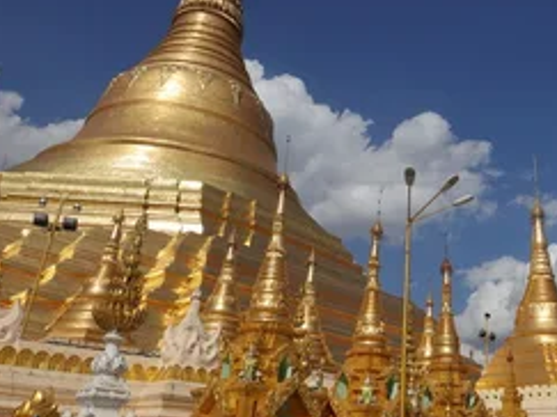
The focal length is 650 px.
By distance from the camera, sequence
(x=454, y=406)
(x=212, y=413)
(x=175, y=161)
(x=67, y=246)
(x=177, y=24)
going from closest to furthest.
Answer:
(x=212, y=413)
(x=454, y=406)
(x=67, y=246)
(x=175, y=161)
(x=177, y=24)

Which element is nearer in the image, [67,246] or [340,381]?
[340,381]

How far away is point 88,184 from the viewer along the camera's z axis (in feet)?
113

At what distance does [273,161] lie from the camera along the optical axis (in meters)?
41.2

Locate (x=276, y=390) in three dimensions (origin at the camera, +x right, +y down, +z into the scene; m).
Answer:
(0.05, 4.18, 15.48)

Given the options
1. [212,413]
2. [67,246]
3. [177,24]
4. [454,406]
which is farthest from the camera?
[177,24]

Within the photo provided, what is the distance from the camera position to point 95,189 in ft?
112

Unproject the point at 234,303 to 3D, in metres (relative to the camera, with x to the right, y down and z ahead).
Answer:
(-1.39, 3.46, 24.83)

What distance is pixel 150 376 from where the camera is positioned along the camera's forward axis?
19189 millimetres

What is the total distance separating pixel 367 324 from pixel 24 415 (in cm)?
1214

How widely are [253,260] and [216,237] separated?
194cm

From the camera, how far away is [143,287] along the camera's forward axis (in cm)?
2656

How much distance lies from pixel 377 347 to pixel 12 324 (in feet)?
34.6

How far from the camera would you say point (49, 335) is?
24539mm

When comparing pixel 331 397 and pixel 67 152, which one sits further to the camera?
pixel 67 152

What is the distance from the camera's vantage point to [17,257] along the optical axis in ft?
95.9

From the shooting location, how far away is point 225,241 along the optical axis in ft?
103

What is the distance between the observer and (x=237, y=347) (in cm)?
1847

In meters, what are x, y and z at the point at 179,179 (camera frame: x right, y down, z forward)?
(-4.60, -1.45, 34.54)

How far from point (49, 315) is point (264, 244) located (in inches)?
408

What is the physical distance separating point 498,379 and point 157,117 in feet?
76.4

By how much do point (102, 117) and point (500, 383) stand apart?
26457 millimetres
